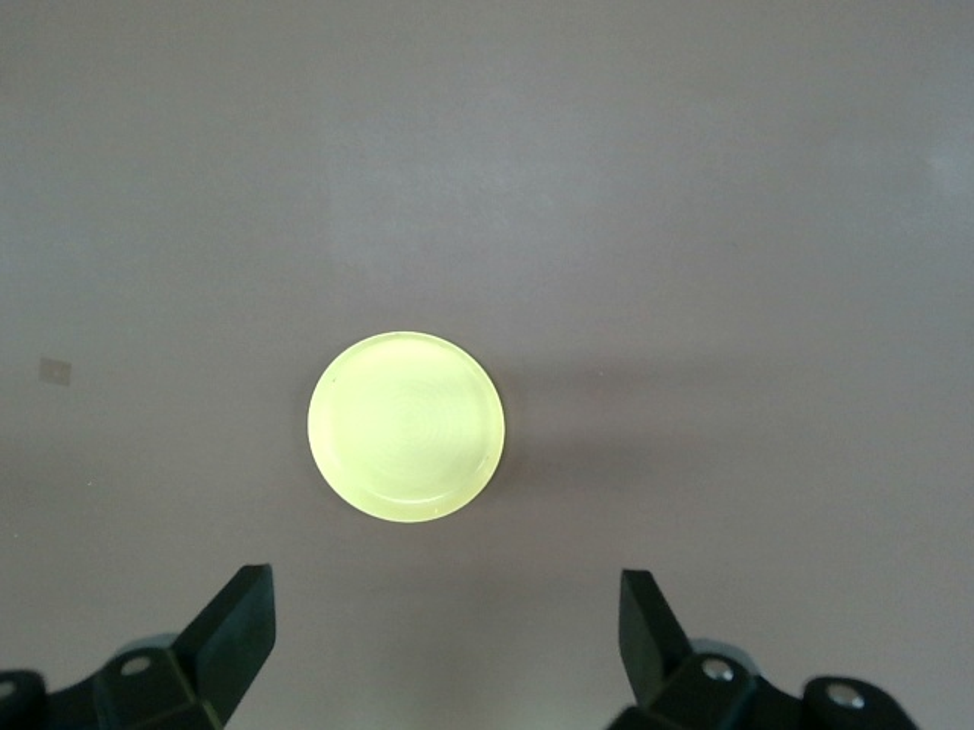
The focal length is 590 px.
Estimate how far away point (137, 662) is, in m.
0.11
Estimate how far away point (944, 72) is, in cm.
51.7
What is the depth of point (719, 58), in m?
0.52
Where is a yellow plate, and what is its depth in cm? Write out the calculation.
Location: (404, 414)
Opposite edges: (308, 426), (504, 426)
Size in pixels = 504 − 308 = 196 px
Real size ≈ 18.6 cm
Depth = focal length × real size ÷ size in pixels = 590 × 18.6 ÷ 196 = 56.0 cm
